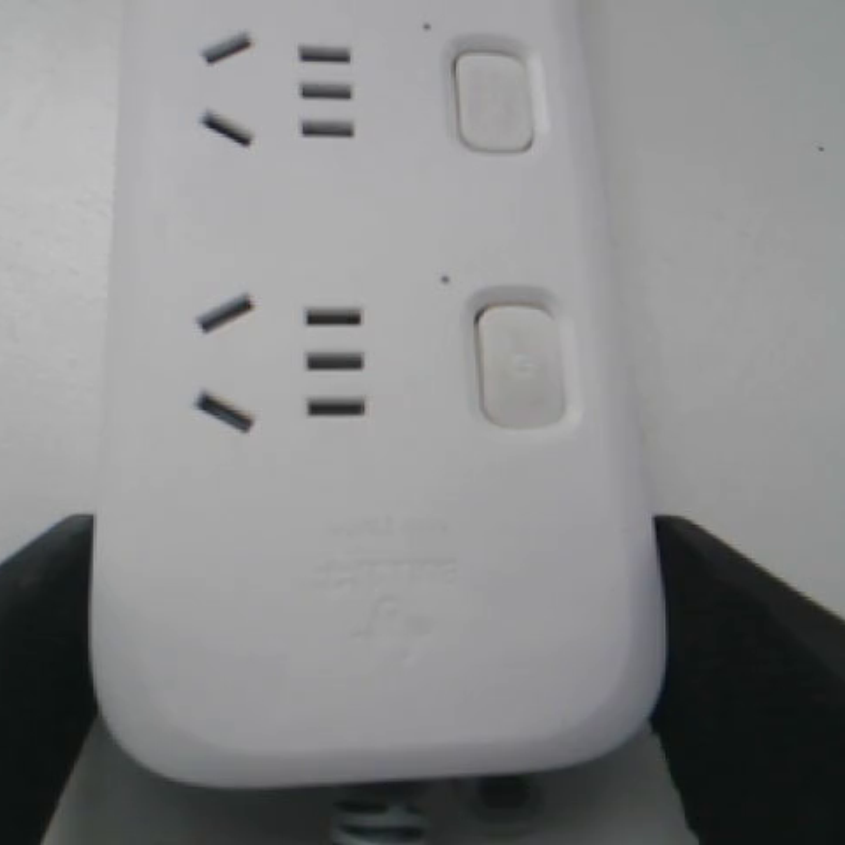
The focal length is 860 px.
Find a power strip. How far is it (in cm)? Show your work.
Location: (377, 562)
Endpoints: (108, 393), (627, 393)
Span in pixels = 627 - 108 = 519 px
Real span ≈ 6.7 cm
Distance from the camera = focal length * real span / span in pixels = 860 * 6.7 / 519 = 11.1 cm
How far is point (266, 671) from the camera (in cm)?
9.6
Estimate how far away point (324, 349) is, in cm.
11.0
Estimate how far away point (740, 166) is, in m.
0.164
